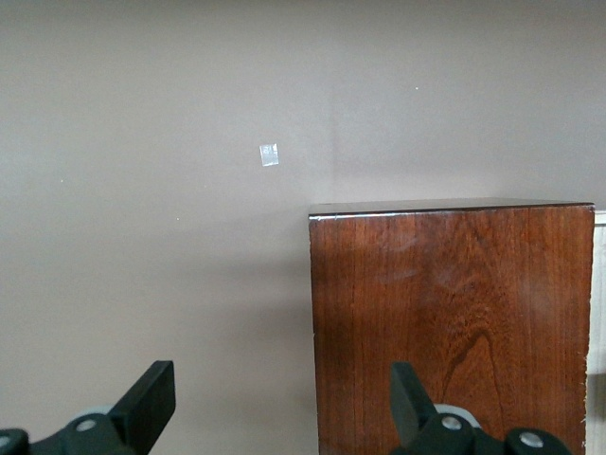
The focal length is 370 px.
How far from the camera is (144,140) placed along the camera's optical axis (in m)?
0.532

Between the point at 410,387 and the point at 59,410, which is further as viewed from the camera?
the point at 59,410

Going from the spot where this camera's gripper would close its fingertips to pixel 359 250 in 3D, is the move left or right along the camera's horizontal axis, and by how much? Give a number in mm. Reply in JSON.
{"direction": "right", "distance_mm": 59}

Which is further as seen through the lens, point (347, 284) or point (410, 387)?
point (347, 284)

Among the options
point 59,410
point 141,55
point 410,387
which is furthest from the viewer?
point 59,410

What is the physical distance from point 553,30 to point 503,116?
12.8 cm

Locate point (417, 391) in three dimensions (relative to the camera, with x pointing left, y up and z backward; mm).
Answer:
(-37, -54, -122)

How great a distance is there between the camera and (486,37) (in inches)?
19.78

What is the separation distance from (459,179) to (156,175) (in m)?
0.441

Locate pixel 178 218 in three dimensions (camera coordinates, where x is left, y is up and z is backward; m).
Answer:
(0.189, 0.019, -0.544)

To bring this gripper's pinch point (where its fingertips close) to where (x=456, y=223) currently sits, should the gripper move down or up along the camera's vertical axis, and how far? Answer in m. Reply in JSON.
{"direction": "up", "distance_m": 0.070}

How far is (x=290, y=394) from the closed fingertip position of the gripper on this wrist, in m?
0.451

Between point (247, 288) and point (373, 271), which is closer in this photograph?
point (373, 271)

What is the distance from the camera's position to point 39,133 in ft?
1.758

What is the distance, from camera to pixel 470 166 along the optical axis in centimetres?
52.4

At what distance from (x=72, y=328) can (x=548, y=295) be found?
640 millimetres

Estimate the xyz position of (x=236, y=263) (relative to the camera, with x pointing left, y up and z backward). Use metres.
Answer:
(0.104, -0.047, -0.550)

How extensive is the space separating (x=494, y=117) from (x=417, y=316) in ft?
1.116

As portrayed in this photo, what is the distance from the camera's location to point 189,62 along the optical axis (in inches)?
20.37

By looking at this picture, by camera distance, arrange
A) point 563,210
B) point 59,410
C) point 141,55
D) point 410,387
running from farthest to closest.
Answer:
point 59,410, point 141,55, point 563,210, point 410,387

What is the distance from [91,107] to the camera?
0.529 meters

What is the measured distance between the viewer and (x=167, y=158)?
1.753 ft

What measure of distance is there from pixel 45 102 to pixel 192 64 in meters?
0.224

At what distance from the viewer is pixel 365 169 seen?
52.9 centimetres

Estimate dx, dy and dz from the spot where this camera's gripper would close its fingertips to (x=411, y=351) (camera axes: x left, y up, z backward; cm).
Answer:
(-10.9, -4.9, -17.7)

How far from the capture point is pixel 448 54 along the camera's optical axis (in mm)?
506

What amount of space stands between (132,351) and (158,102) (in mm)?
380
